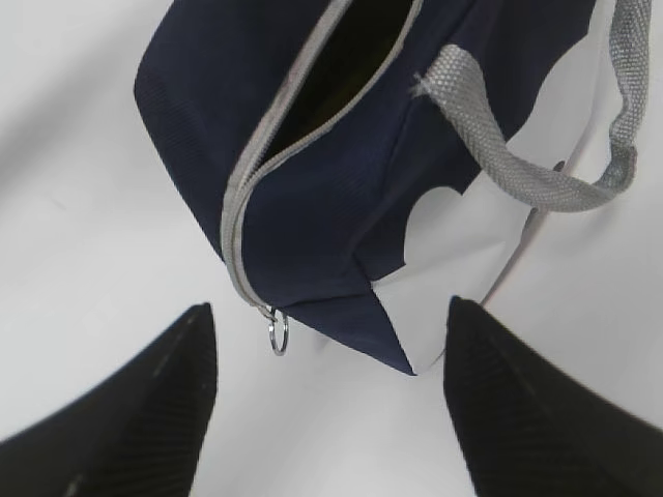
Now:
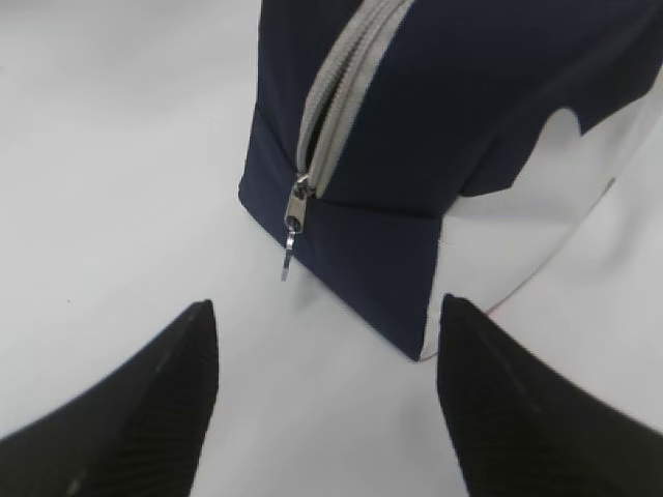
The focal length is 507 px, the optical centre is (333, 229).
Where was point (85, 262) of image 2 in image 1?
hidden
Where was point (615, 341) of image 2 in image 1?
[603, 317]
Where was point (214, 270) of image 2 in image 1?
[254, 338]
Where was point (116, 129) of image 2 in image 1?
[160, 235]
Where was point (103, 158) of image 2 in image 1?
[156, 264]
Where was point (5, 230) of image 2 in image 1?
[108, 345]
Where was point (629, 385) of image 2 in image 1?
[617, 358]
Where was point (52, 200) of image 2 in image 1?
[131, 311]
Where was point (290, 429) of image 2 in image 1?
[331, 457]
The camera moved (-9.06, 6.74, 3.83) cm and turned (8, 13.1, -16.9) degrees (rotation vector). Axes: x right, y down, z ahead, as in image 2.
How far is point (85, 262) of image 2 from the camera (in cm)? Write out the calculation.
Match in image 1: hidden, so can't triangulate
Depth by eye: about 26.6 cm
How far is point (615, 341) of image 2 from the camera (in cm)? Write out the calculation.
Match in image 1: (603, 317)
Lens distortion: small
With the camera's turn undone = (603, 317) rotated by (-8, -13.1, 16.9) degrees = (433, 437)
Parallax in x = 433 - 615 = -182 px
Pixels from centre = 433 - 333 = 100 px
Depth = (focal length * move right - pixels from centre * move ahead) / parallax = (507 * (-9.06) - 100 * 3.83) / (-182) = (-4593.42 - 383) / (-182) = -4976.42 / (-182) = 27.3 cm
